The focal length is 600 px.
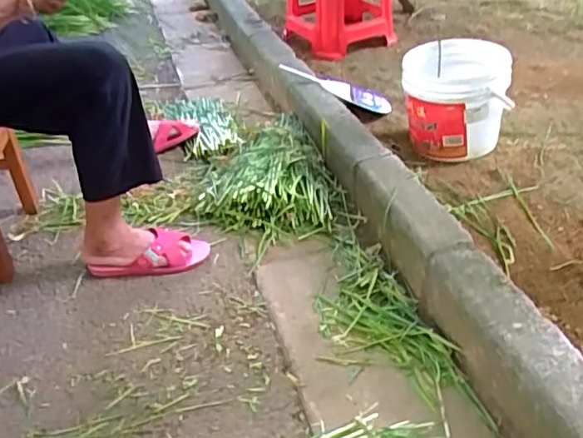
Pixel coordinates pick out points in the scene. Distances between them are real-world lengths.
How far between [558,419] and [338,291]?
1.479ft

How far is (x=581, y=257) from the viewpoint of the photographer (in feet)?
3.391

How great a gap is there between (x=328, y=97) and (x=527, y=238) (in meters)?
0.628

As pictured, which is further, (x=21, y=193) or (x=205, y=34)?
(x=205, y=34)

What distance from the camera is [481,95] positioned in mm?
1229

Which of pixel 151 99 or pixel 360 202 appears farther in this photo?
pixel 151 99

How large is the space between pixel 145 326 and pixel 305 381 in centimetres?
30.1

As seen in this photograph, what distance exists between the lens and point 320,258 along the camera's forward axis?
3.793ft

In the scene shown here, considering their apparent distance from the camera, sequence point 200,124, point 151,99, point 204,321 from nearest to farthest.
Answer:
point 204,321
point 200,124
point 151,99

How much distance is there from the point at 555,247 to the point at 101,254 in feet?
2.722

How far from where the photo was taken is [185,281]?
3.689ft

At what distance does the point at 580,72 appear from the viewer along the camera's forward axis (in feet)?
5.864

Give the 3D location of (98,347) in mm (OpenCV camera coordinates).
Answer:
(-316, 210, 974)

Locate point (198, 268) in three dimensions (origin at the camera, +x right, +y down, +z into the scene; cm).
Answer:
(-18.0, 9.6, 115.0)

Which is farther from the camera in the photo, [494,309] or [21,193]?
[21,193]

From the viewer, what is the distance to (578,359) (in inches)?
29.80

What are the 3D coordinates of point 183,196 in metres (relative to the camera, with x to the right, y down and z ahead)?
(-0.243, -0.051, 1.338)

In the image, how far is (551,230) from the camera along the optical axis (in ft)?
3.654

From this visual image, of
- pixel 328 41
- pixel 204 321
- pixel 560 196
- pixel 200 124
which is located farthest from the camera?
pixel 328 41

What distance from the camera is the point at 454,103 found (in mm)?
1246

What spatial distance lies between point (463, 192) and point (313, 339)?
0.477 m

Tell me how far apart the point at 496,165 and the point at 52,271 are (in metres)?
0.956

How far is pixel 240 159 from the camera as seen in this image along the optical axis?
1389 millimetres
